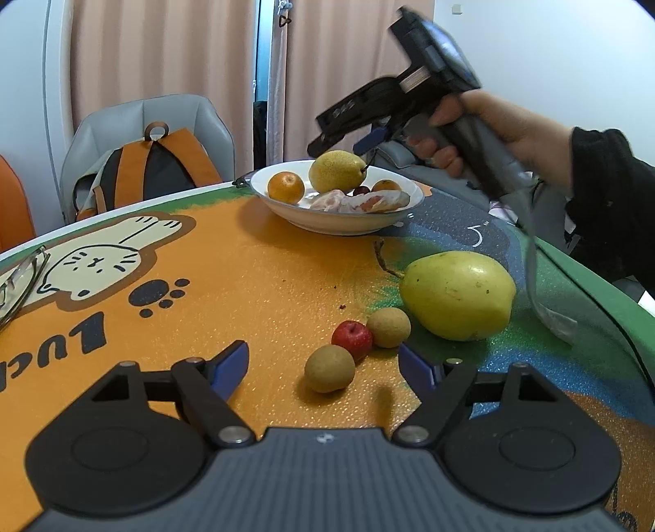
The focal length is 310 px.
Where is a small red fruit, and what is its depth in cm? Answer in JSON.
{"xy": [351, 335], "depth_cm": 17.2}
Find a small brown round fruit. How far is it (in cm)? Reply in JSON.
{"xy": [330, 364], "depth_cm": 15.2}
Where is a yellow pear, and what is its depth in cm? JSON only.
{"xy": [337, 169], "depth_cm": 35.2}
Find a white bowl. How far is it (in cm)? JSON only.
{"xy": [312, 220], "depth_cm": 28.4}
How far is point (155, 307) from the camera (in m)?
0.205
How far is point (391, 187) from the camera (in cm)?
34.1
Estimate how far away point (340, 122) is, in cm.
25.3
